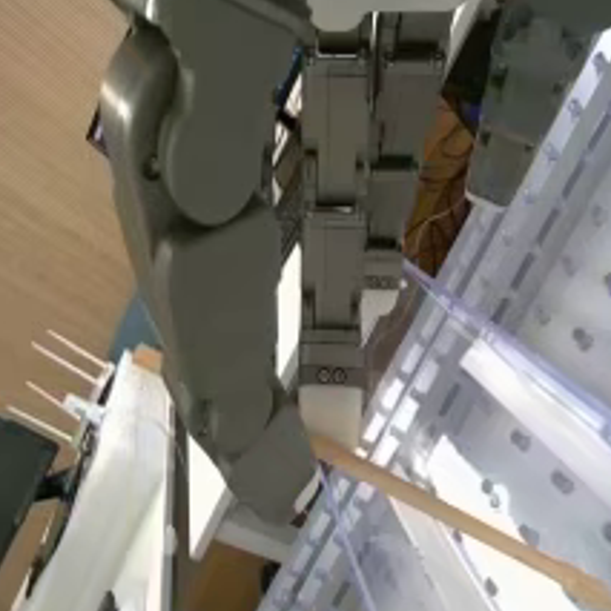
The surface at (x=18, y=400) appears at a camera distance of 246 cm.
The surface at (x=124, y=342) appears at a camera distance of 222 cm.
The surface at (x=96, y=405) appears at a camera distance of 99 cm.
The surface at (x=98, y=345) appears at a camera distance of 250 cm.
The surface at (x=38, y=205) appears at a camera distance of 222 cm.
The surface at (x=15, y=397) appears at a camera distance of 245 cm.
